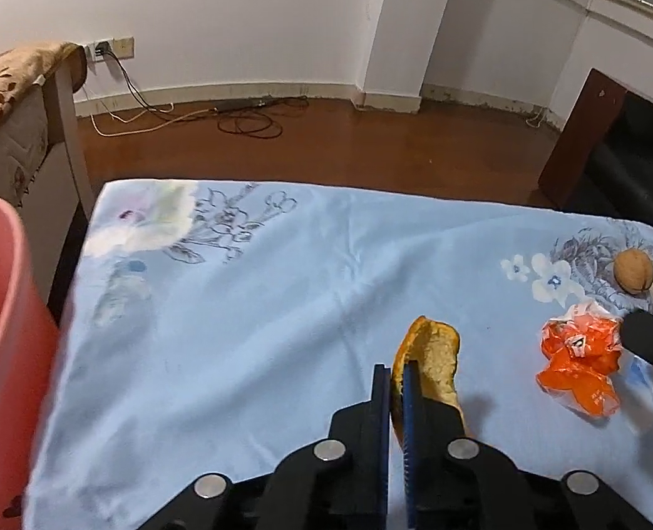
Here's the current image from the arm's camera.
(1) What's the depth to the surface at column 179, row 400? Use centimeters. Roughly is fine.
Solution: ~16 centimeters
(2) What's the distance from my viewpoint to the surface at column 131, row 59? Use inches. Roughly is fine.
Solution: ~50 inches
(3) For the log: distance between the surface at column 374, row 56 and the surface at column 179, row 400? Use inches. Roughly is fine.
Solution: ~63 inches
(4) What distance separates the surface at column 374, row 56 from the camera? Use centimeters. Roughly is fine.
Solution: ~143 centimeters
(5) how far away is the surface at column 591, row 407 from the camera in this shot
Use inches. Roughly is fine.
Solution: ~6 inches
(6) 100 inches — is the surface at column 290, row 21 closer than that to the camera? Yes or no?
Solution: yes
